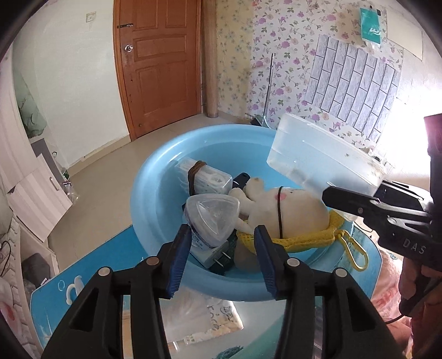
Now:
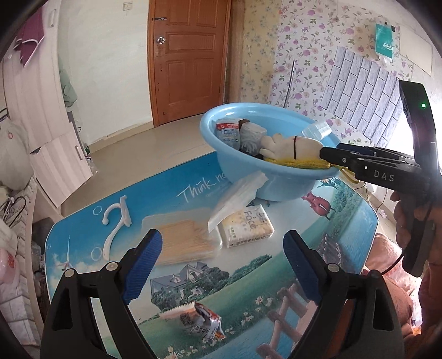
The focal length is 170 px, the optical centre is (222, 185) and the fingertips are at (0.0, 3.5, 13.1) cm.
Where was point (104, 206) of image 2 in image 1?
[66, 282]
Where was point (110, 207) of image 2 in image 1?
[70, 286]
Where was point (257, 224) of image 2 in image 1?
[221, 324]
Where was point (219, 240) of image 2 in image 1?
[175, 347]
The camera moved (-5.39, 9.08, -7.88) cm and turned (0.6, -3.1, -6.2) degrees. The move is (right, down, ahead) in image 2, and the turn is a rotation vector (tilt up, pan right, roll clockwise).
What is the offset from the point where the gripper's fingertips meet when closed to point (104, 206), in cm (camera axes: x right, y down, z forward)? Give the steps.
In image 1: (66, 282)
Lens distortion: too large to triangulate
Depth by eye ~ 23.6 cm
Right of the camera ~ -19.9 cm
Down from the camera ~ 3.7 cm
From the fingertips = (right, down, depth) - fingertips = (-19.9, 3.7, 23.6) - (0.0, 3.5, 13.1) = (-19.9, 0.2, 10.5) cm
Would closing now pinch that exact spot? no
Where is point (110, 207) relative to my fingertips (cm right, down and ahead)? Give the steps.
In image 1: (70, 286)
Lens distortion: too large to triangulate
Depth by eye ~ 22.3 cm
Right of the camera ~ -17.5 cm
Down from the camera ~ 3.6 cm
From the fingertips = (right, down, depth) - fingertips = (-17.5, 3.6, 22.3) - (0.0, 3.5, 13.1) = (-17.5, 0.1, 9.2) cm
Would closing now pinch that exact spot? no
